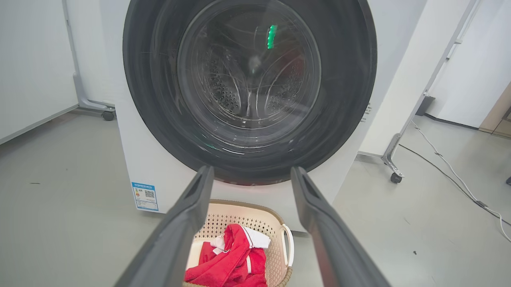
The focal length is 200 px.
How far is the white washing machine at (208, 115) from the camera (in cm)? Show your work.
True span ≈ 57.4 cm
Edges: (117, 115), (373, 115)
Span in the image = 373 - 117 = 256 px
Distance = focal length × true span / span in the image = 200 × 57.4 / 256 = 44.8 cm
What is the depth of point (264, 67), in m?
0.42
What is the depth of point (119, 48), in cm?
36.0
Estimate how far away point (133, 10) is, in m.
0.32
